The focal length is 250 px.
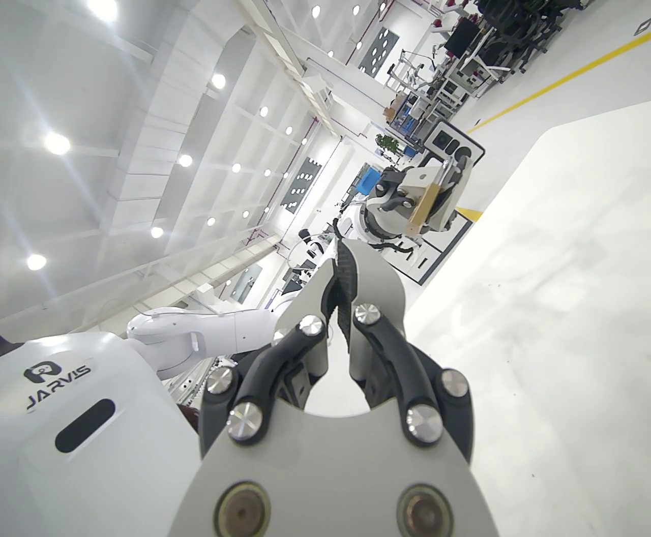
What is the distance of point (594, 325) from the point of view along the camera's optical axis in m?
0.237

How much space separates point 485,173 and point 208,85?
145.07 inches

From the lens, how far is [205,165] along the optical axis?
4.070 meters

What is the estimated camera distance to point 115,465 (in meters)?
0.238

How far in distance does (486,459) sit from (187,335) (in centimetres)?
53.2

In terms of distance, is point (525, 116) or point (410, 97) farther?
point (410, 97)

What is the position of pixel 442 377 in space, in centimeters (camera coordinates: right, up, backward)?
(3.2, -3.5, -6.9)

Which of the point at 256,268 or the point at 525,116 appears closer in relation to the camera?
the point at 525,116

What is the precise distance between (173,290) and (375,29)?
746.0 cm

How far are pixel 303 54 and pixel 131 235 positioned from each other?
4180 mm

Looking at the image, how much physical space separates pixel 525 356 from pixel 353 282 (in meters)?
0.323

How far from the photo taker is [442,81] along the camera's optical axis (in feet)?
15.323

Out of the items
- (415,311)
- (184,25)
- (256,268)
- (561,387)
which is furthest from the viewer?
(256,268)

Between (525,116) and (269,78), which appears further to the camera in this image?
(269,78)

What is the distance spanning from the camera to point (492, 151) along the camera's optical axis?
2.741 m

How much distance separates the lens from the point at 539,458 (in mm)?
214

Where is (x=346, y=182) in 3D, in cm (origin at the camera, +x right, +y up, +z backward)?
(47.8, 195.6, -654.7)

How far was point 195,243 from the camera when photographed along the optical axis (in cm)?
510.4

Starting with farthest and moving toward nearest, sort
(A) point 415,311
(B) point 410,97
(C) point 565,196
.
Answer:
(B) point 410,97
(A) point 415,311
(C) point 565,196

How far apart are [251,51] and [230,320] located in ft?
14.213

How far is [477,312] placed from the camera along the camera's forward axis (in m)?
0.420

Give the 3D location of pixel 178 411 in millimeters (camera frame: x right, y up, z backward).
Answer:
(-231, -239, -354)

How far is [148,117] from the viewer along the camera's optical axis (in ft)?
8.804
